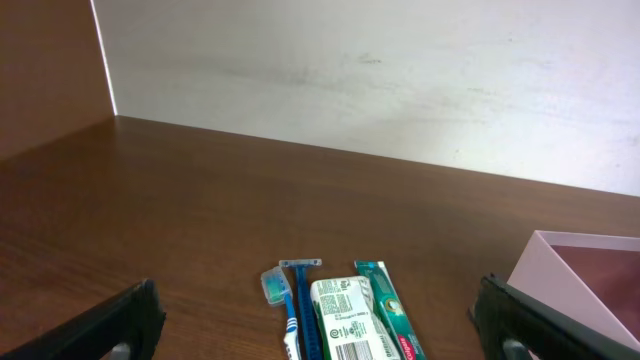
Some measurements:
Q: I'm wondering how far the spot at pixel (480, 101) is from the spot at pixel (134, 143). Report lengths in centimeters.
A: 62.1 cm
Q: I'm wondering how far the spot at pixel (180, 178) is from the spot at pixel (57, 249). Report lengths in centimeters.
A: 18.4 cm
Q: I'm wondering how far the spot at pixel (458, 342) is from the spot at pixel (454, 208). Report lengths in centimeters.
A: 23.8 cm
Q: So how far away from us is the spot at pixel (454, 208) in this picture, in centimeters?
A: 48.8 cm
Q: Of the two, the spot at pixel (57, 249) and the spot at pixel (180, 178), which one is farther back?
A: the spot at pixel (180, 178)
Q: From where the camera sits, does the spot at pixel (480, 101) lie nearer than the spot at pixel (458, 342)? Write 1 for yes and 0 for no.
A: 0
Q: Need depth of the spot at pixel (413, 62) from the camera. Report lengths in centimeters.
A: 54.6 cm
